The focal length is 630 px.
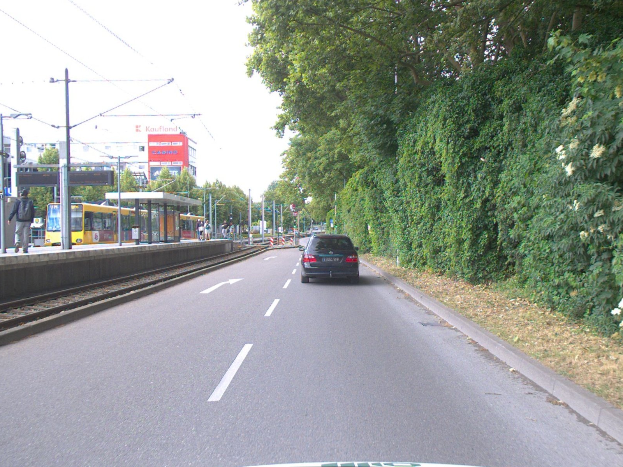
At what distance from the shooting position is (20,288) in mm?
17558

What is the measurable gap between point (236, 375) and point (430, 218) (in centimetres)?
1212

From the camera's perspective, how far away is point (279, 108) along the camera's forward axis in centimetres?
3490

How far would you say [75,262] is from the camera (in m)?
21.3

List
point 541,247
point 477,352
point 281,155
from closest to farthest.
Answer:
point 477,352 → point 541,247 → point 281,155

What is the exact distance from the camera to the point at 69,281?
20832 mm

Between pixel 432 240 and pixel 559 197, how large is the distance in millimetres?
9367

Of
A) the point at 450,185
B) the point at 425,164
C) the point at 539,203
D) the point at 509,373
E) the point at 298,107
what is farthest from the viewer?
the point at 298,107

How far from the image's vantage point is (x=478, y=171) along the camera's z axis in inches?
567

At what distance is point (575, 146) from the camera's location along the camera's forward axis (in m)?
7.73

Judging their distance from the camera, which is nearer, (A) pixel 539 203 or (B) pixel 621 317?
(B) pixel 621 317

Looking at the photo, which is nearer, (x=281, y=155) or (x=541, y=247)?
(x=541, y=247)

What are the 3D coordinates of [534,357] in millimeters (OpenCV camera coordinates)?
(2556, 1354, 7134)

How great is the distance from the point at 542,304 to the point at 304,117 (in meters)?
24.7

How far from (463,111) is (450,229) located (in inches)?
120

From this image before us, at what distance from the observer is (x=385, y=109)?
67.4ft

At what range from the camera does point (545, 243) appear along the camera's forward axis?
32.9 ft

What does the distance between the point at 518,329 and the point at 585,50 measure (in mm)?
4439

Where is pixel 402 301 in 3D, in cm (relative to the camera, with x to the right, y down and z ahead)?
(210, 149, 1444)

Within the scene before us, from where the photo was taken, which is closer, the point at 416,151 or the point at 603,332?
the point at 603,332

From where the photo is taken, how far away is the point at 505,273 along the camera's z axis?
14.7m

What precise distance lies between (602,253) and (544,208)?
126 centimetres

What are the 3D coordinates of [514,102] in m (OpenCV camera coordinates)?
(4.27, -2.61, 13.00)
